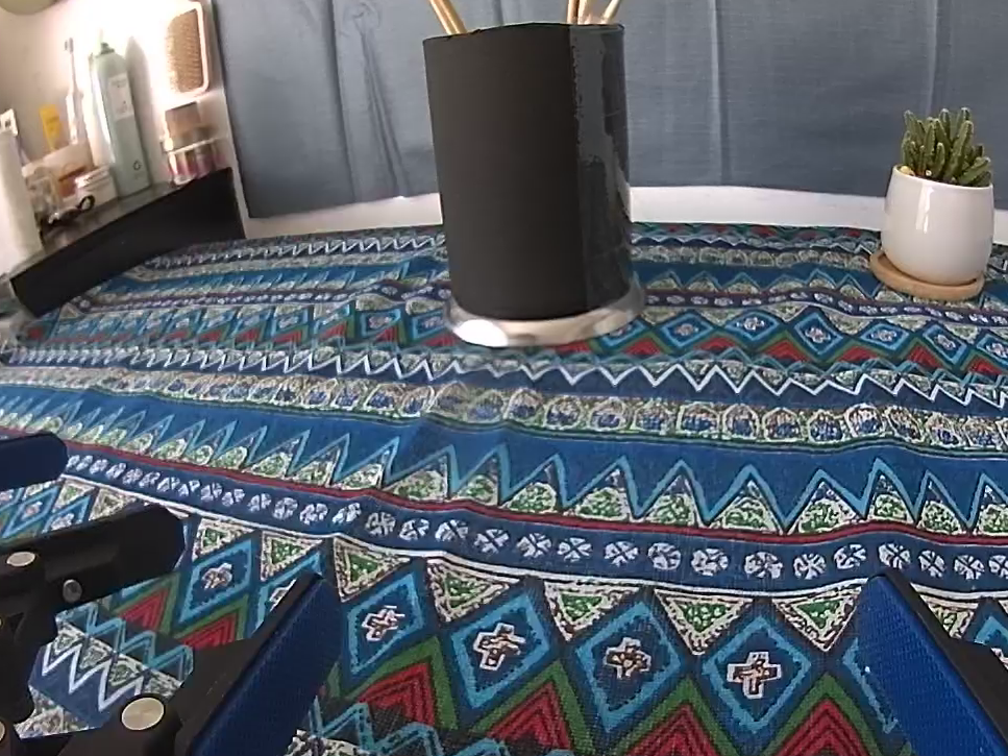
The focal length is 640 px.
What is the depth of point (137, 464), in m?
0.255
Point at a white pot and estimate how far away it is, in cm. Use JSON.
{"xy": [937, 228], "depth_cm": 34.8}
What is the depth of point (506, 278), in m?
0.324
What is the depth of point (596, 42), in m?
0.274
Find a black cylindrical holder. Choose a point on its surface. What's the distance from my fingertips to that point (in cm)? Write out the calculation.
Where the fingertips would meet: at (596, 575), depth ≈ 12.9 cm
Black cylindrical holder: at (526, 101), depth ≈ 27.6 cm
Forward = object depth - fingertip depth = 27.6 - 12.9 = 14.7 cm
Right of the fingertips ≈ -3.1 cm
Down from the fingertips ≈ -17.6 cm
Distance = √(forward² + right² + down²) = √(14.7² + (-3.1)² + (-17.6)²) = 23.1 cm
